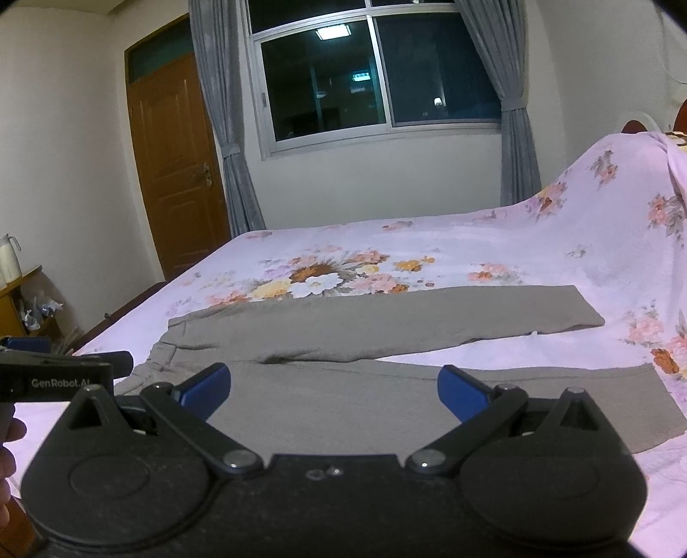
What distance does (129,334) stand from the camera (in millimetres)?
685

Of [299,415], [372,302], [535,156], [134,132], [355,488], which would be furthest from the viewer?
[134,132]

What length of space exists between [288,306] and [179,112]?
2221 millimetres

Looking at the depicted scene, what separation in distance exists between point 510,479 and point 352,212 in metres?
2.112

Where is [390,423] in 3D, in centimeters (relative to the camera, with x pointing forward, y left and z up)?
(35.6, -6.3, -15.5)

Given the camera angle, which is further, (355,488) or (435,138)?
(435,138)

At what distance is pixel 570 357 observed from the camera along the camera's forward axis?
384 mm

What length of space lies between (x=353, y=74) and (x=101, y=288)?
242.0 centimetres

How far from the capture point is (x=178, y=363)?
21.08 inches

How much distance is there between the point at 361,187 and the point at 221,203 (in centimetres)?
103.5

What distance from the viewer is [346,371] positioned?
1.500 feet

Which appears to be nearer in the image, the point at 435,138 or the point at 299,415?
the point at 299,415

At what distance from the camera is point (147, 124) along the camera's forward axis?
2.039 metres

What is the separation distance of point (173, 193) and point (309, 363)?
7.731 ft

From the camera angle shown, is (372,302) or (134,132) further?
(134,132)

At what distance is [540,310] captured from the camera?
0.500 meters

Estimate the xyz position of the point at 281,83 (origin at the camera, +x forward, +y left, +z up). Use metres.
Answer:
(1.879, 0.391, 1.463)

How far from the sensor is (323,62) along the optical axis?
177.2 centimetres

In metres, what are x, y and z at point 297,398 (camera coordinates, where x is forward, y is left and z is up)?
(0.420, 0.055, -0.144)

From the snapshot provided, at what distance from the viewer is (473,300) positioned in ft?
1.919

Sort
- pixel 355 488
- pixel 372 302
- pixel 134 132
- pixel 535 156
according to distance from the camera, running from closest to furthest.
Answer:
pixel 355 488
pixel 372 302
pixel 535 156
pixel 134 132

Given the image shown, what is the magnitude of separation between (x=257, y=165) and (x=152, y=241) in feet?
4.014

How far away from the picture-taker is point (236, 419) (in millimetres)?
392
